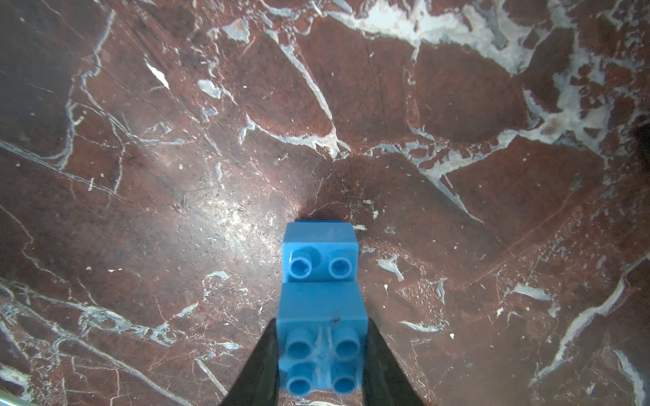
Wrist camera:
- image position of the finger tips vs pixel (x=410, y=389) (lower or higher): higher
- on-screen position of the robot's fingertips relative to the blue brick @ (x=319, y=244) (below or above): below
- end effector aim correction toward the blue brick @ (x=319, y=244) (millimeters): 1 to the left, then 31 up
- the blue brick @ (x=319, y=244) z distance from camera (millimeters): 94
